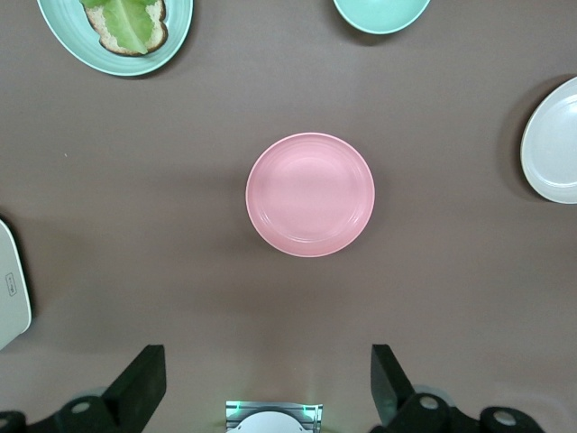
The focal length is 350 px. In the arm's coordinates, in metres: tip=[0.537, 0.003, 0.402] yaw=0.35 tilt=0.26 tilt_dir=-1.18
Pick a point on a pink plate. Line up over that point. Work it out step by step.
Pink plate: pixel (309, 185)
Spot straight below the gripper: (281, 171)
Gap right in the picture: about 0.045 m
Gap up in the picture: about -0.024 m
Picture right, in the arm's axes = (cos(yaw), sin(yaw)) = (cos(0.35), sin(0.35)) = (0.939, 0.343)
Picture up, in the arm's axes = (-sin(yaw), cos(yaw)) = (-0.343, 0.939)
Move = gap right * picture right + gap up * picture up = 0.045 * (0.939, 0.343) + (-0.024) * (-0.343, 0.939) = (0.050, -0.007) m
Goal = tip + move = (0.537, 0.003) + (0.050, -0.007) = (0.587, -0.004) m
Distance to move = sqrt(0.050^2 + (-0.007)^2) = 0.050 m
Already lined up (within 0.02 m)? 0.050 >= 0.02, so no
